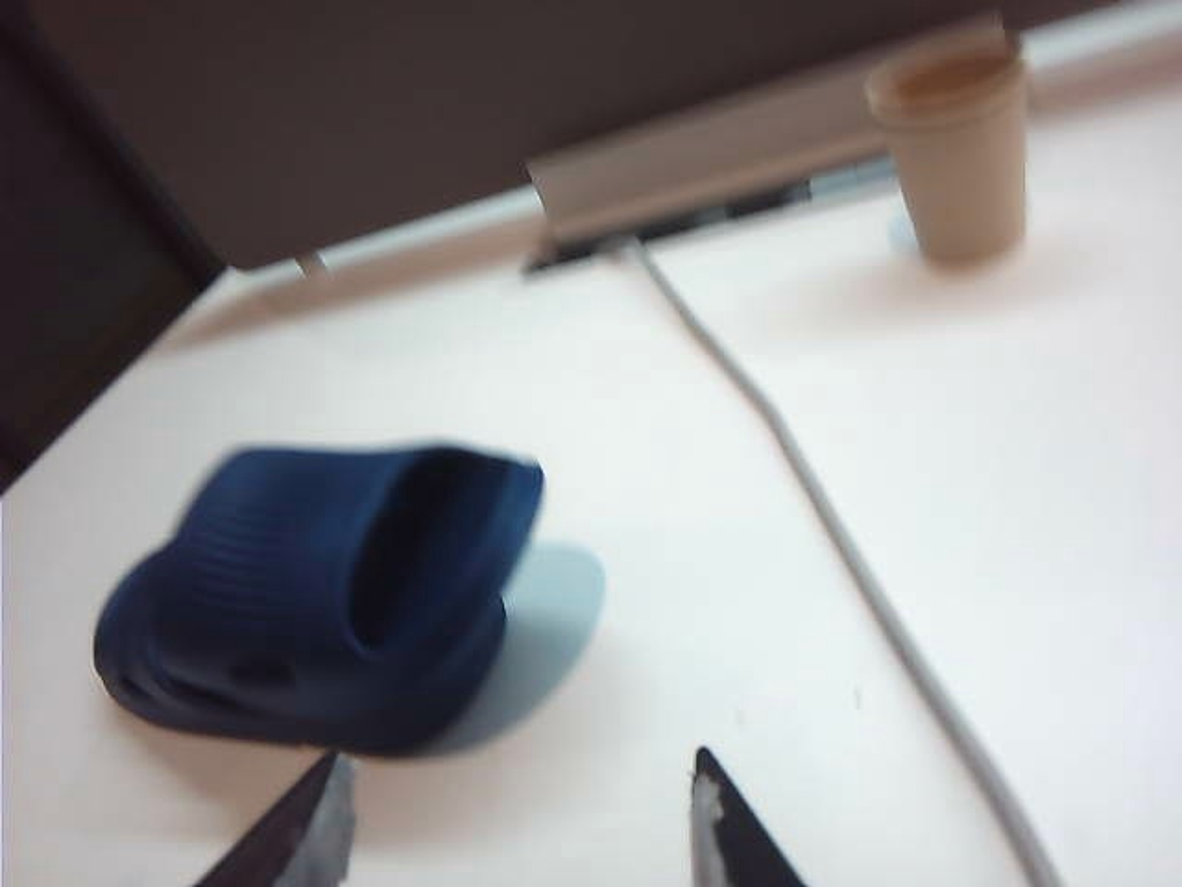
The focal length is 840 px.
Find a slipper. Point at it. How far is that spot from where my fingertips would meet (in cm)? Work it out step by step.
Where the fingertips would meet: at (523, 767), depth ≈ 9.6 cm
Slipper: at (318, 608), depth ≈ 30.6 cm
Forward = object depth - fingertip depth = 30.6 - 9.6 = 21.0 cm
Right of the fingertips ≈ -9.4 cm
Down from the fingertips ≈ 2.4 cm
Straight-line distance = √(forward² + right² + down²) = √(21.0² + (-9.4)² + 2.4²) = 23.1 cm
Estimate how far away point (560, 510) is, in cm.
43.6
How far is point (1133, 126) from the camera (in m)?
0.486
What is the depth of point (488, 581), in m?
0.298
